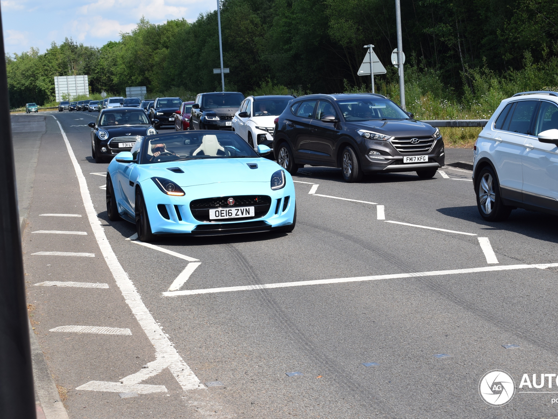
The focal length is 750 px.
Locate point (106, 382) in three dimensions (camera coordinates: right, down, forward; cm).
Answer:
(-105, 105, 456)

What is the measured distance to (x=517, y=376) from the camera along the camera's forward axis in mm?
4362

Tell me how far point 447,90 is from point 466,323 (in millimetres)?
35360

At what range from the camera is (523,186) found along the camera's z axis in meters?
9.41

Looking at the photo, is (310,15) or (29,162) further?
(310,15)

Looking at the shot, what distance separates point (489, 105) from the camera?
23.4 m

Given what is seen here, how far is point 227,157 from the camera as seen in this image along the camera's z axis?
34.4 feet

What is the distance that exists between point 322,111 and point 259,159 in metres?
6.69

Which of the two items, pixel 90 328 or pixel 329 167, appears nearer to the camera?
pixel 90 328

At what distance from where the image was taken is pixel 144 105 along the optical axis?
192 ft

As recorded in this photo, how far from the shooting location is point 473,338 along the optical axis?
5145 mm

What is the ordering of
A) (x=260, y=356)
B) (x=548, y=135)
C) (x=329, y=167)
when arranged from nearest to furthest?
1. (x=260, y=356)
2. (x=548, y=135)
3. (x=329, y=167)

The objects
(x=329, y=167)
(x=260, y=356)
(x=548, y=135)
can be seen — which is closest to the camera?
(x=260, y=356)

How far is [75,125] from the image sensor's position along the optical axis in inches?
2077

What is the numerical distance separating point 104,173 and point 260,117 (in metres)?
5.24

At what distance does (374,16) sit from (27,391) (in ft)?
169

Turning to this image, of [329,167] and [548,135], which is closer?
[548,135]

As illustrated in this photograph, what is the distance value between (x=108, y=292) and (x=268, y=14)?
240 feet

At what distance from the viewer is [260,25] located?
3001 inches

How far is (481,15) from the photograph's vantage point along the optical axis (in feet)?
133

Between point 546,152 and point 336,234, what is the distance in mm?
2796

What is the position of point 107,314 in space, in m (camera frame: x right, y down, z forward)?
(-1.41, 0.86, 6.17)

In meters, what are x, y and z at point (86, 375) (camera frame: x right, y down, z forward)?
(-1.20, 1.04, 4.71)
